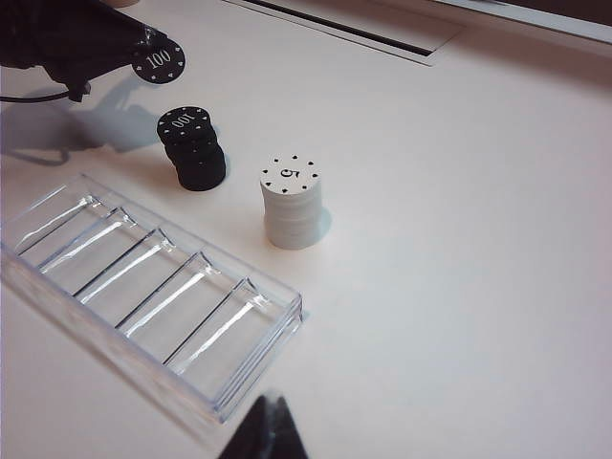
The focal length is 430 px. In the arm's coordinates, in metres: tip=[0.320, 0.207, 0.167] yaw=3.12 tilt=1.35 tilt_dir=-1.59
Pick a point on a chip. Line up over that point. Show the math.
Chip: pixel (160, 62)
Going straight down, the gripper lands: below the image
Gap right in the image ≈ -0.110 m
Gap up in the image ≈ 0.275 m
Image right, in the arm's axes = (cos(yaw), sin(yaw)) = (cos(3.12), sin(3.12)) = (-1.000, 0.022)
Image up, in the arm's axes = (-sin(yaw), cos(yaw)) = (-0.022, -1.000)
Move = gap right · image right + gap up · image up = -0.110 · (-1.000, 0.022) + 0.275 · (-0.022, -1.000) = (0.104, -0.277) m
Goal = tip + move = (0.320, 0.207) + (0.104, -0.277) = (0.424, -0.070) m
Length of the move = √(0.104² + (-0.277)²) = 0.296 m
Lined up before the move (within 0.02 m)? 0.296 ≥ 0.02, so no
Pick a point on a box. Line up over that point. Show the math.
Box: pixel (144, 288)
Going straight down, the gripper lands: below the image
Gap right in the image ≈ -0.109 m
Gap up in the image ≈ 0.135 m
Image right, in the arm's axes = (cos(yaw), sin(yaw)) = (cos(3.12), sin(3.12)) = (-1.000, 0.022)
Image up, in the arm's axes = (-sin(yaw), cos(yaw)) = (-0.022, -1.000)
Move = gap right · image right + gap up · image up = -0.109 · (-1.000, 0.022) + 0.135 · (-0.022, -1.000) = (0.106, -0.137) m
Goal = tip + move = (0.320, 0.207) + (0.106, -0.137) = (0.426, 0.070) m
Length of the move = √(0.106² + (-0.137)²) = 0.173 m
Lined up before the move (within 0.02 m)? 0.173 ≥ 0.02, so no
